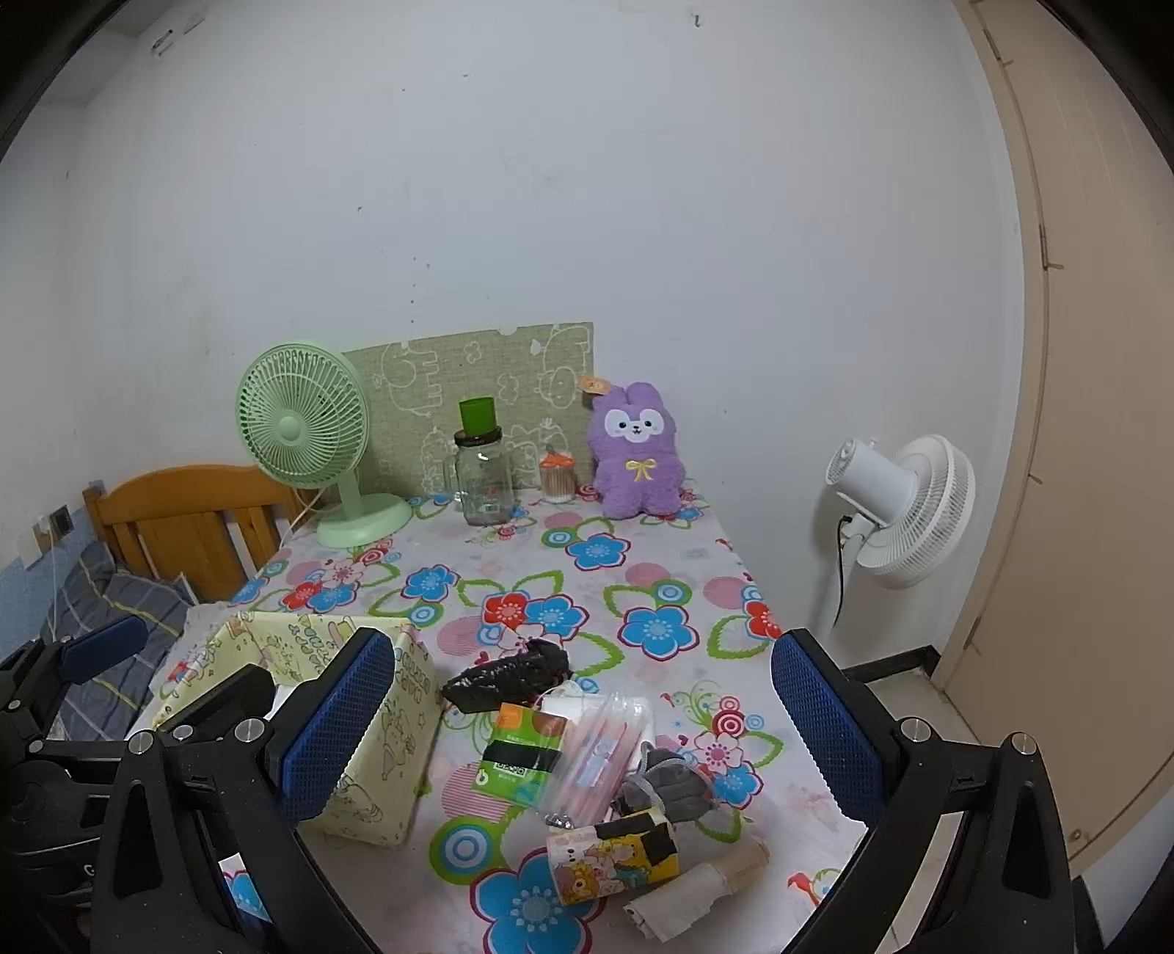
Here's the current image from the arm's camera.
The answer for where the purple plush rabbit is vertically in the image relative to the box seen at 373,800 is up.
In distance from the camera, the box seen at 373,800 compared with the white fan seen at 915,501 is closer.
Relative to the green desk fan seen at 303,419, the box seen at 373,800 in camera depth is closer.
